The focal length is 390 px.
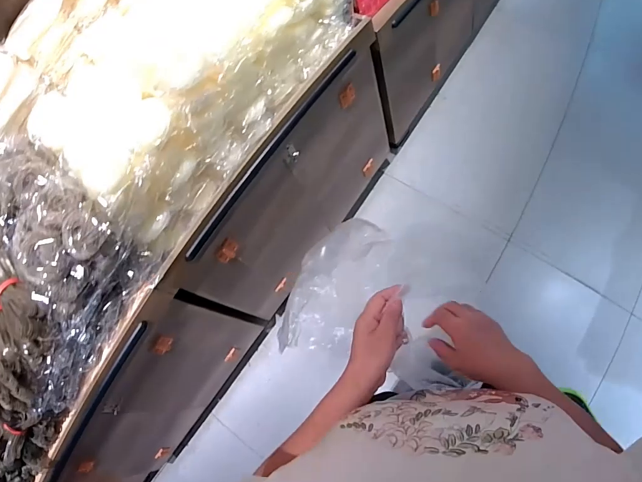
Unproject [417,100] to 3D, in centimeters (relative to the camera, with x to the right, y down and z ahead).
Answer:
(36.6, -52.6, 135.7)

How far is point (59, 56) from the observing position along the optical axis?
2.052ft

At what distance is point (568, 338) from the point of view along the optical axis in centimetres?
113.4

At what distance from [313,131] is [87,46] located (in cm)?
58.9

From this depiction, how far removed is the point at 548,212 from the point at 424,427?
1.317 m

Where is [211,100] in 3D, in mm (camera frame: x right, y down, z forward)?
(-195, -243, 625)

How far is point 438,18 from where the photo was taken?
3.721ft

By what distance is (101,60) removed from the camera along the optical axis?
68.6 cm

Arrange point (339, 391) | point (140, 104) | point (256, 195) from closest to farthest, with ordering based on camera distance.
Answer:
1. point (339, 391)
2. point (140, 104)
3. point (256, 195)

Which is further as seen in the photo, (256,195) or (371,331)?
(256,195)

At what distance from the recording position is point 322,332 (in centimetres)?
53.6

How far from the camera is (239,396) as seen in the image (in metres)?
1.308

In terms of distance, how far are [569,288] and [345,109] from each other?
1.026 meters

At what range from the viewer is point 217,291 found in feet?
3.141

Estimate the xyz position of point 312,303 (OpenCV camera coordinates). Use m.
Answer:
(-0.013, 0.092, 0.564)

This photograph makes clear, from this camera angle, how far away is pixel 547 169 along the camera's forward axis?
4.391 ft

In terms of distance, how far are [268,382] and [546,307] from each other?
1.013 metres

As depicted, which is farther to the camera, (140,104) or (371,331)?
(140,104)

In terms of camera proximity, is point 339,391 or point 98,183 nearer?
point 339,391

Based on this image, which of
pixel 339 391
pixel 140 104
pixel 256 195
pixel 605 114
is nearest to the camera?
pixel 339 391

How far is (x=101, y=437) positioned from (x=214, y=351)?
1.445 ft

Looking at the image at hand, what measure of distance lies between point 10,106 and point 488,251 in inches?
59.76

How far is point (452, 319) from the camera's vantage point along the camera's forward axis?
16.96 inches
